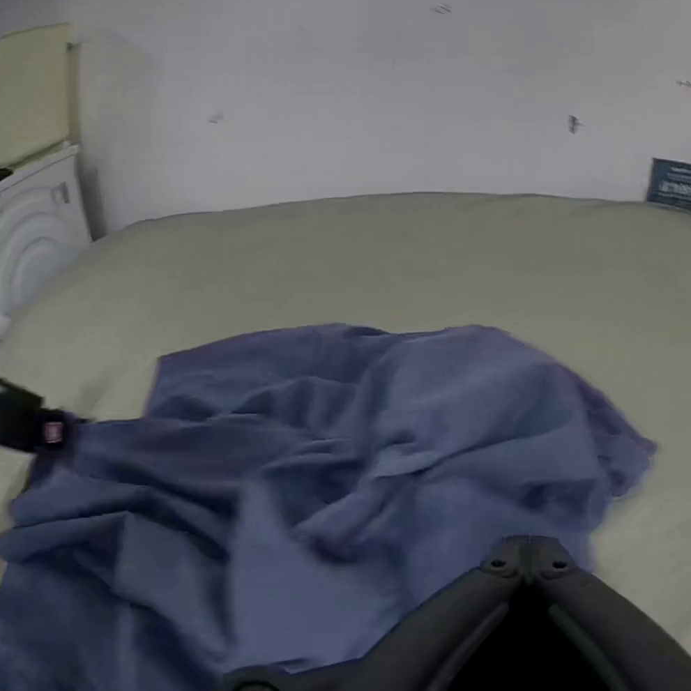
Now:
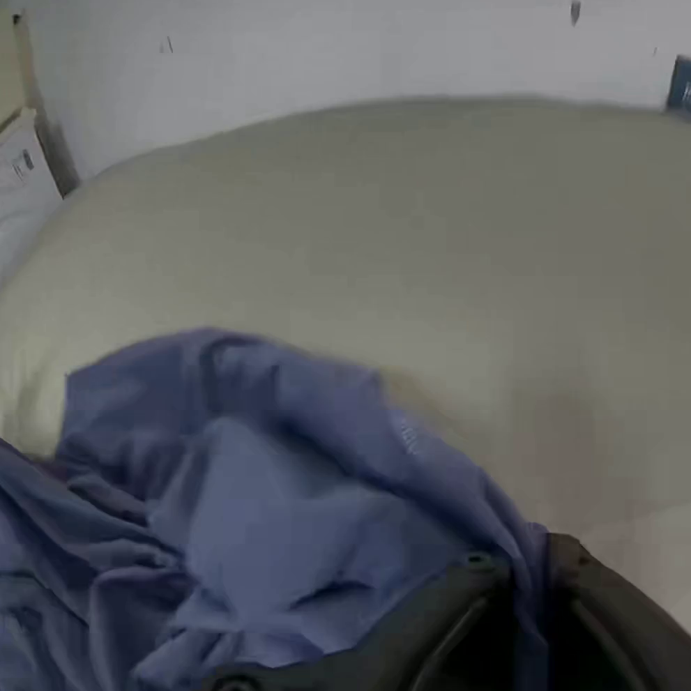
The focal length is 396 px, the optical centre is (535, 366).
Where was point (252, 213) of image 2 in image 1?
[311, 258]
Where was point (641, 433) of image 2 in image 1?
[658, 392]
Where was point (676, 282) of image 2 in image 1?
[666, 312]
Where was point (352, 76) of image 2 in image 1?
[384, 162]
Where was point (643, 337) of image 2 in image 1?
[649, 342]
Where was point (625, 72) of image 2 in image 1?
[611, 172]
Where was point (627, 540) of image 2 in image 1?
[662, 452]
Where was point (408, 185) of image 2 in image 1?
[449, 249]
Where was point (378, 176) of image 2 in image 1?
[420, 242]
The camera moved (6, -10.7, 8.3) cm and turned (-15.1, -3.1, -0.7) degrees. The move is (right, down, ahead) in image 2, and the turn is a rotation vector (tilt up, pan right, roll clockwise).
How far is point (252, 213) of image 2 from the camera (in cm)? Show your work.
Match in image 1: (311, 258)
Lens distortion: too large to triangulate
Depth ~ 42.2 cm
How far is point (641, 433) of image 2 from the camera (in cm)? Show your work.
Match in image 1: (658, 392)
Lens distortion: small
With the camera's turn undone = (658, 392) rotated by (15.1, 3.1, 0.7) degrees = (685, 288)
Shift in y = 288 - 433 = -145 px
Pixels from centre = 288 - 366 = -78 px
Depth = (focal length * move down - pixels from centre * move ahead) / shift = (396 * (-10.7) - (-78) * 8.3) / (-145) = (-4237.2 - (-647.4)) / (-145) = -3589.8 / (-145) = 24.8 cm
